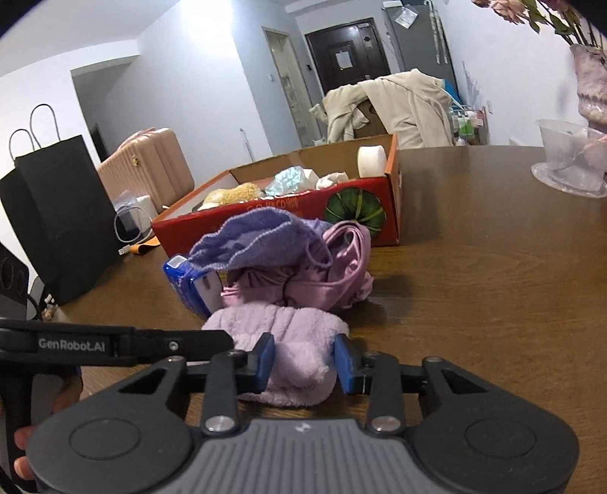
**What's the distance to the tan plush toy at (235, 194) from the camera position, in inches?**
~16.1 in

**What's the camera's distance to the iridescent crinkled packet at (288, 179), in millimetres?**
~378 mm

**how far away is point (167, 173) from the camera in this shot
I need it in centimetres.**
~66.4 cm

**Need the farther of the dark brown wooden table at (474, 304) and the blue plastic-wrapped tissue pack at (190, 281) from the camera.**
The blue plastic-wrapped tissue pack

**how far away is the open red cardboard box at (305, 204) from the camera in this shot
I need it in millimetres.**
~259 mm

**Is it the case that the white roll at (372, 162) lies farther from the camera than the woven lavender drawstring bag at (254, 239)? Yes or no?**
Yes

